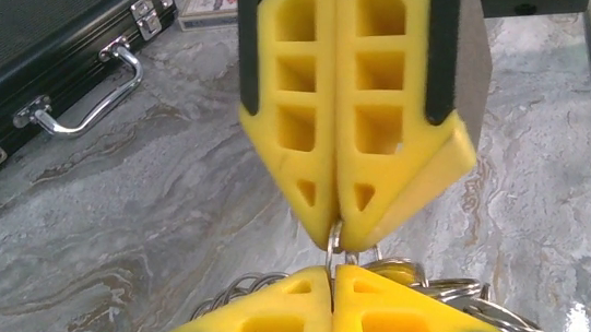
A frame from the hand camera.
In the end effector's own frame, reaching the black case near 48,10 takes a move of 266 millimeters left, 2 millimeters up and 339 millimeters forward.
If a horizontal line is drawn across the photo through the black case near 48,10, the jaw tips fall below it.
